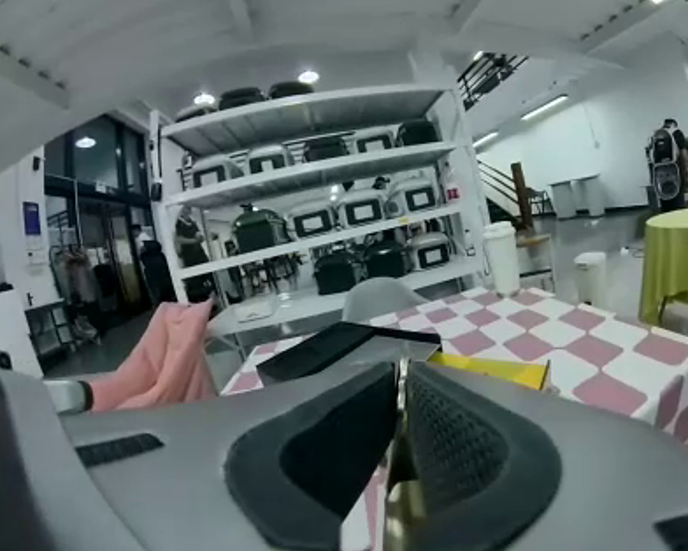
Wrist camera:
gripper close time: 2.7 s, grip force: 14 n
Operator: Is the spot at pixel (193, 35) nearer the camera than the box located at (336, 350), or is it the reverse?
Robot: box located at (336, 350)
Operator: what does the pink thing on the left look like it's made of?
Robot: it looks like some kind of soft fabric.
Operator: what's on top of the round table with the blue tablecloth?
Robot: the tablecloth is actually yellow-green, not blue.
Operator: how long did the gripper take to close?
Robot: 2.7 seconds
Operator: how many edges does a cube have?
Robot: a cube has 12 edges.
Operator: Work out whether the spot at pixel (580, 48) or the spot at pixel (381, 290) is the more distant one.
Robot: spot at pixel (580, 48)
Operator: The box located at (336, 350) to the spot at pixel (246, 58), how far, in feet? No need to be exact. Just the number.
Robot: 9
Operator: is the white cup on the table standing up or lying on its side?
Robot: it's standing upright.
